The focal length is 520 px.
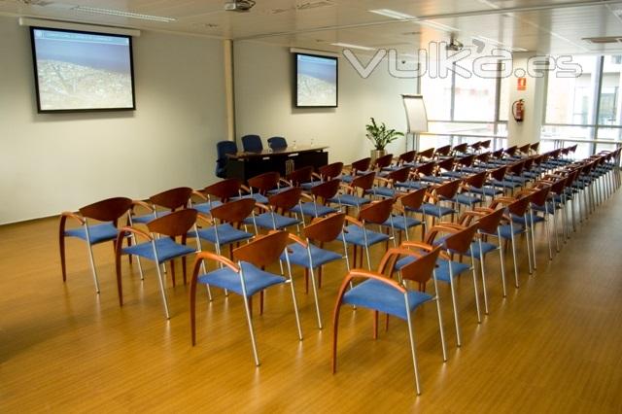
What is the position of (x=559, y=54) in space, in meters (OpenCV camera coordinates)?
(6.14, -3.76, 12.88)

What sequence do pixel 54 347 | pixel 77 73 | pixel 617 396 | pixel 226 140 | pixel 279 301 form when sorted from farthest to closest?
pixel 226 140, pixel 77 73, pixel 279 301, pixel 54 347, pixel 617 396

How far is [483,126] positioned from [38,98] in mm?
12199

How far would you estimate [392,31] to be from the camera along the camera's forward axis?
9.25m

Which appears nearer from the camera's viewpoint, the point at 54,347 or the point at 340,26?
the point at 54,347

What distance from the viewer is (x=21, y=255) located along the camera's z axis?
6105 mm

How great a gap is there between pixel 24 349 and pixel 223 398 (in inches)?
65.9

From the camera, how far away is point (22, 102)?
24.8ft

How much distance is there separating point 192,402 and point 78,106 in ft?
21.2

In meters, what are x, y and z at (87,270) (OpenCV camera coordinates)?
(-2.35, 0.67, 5.48)

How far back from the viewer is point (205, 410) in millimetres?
3000

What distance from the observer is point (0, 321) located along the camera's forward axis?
425 cm

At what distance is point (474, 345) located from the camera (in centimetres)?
380

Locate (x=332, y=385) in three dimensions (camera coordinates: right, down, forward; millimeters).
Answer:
(137, 1121, 3271)

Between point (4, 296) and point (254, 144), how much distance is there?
6.20m

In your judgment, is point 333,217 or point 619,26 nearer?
point 333,217

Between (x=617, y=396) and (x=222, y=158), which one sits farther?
(x=222, y=158)

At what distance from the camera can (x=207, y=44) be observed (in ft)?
33.0

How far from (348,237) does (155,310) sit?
180cm

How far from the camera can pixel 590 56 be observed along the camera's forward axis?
539 inches

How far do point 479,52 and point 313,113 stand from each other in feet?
14.0

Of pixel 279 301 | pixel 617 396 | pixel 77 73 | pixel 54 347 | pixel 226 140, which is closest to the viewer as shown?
pixel 617 396

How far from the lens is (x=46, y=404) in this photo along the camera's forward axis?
3.06 metres
